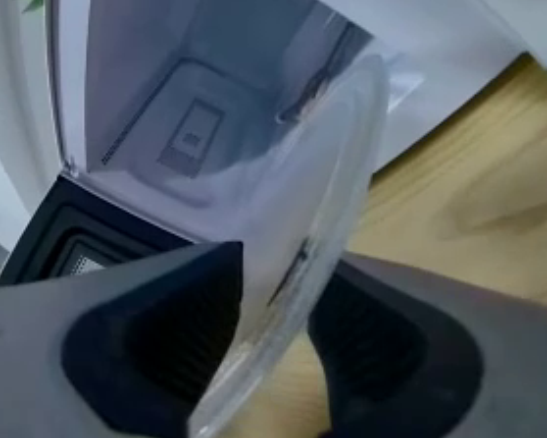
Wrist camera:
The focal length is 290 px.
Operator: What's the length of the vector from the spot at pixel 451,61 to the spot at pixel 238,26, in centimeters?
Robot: roughly 36.2 cm
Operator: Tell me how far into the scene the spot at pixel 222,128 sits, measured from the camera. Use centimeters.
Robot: roughly 43.9 cm
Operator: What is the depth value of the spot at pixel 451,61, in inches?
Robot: roughly 4.5 in
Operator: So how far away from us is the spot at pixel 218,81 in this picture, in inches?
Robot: roughly 17.6 in
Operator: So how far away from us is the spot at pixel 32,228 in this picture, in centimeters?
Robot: roughly 27.5 cm
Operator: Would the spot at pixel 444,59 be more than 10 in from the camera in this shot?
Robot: no
